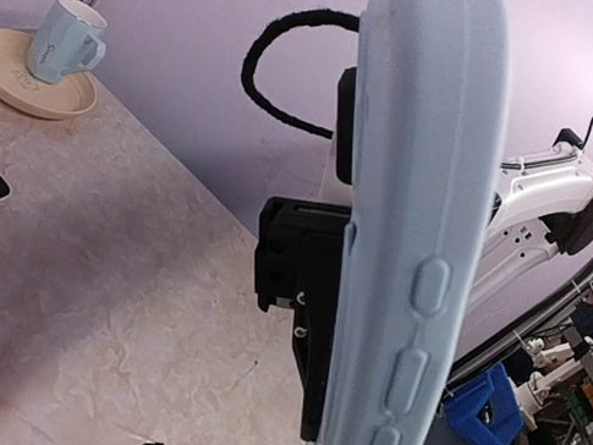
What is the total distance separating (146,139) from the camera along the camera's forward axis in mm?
641

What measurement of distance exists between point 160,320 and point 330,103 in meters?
0.442

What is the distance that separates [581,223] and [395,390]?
47.9 centimetres

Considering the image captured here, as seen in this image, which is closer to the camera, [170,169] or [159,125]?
[170,169]

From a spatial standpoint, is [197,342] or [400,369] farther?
[197,342]

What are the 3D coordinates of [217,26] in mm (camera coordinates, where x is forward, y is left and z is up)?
(677, 130, 336)

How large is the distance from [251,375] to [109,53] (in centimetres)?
63.7

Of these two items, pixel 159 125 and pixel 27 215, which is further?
pixel 159 125

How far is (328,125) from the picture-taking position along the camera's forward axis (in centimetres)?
69.5

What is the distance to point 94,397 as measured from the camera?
0.949ft

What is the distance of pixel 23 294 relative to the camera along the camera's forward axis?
300mm

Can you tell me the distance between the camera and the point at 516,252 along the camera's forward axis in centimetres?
46.9

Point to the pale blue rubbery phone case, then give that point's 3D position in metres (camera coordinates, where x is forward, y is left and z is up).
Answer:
(422, 235), at (0.043, -0.013, -0.001)

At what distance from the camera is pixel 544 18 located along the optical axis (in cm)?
57.8

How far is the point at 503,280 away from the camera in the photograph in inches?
18.84

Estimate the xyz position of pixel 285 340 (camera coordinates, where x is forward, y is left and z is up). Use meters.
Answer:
(0.550, 0.013, -0.154)

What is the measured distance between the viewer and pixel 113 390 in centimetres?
30.6

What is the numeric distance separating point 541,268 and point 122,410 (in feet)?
2.361
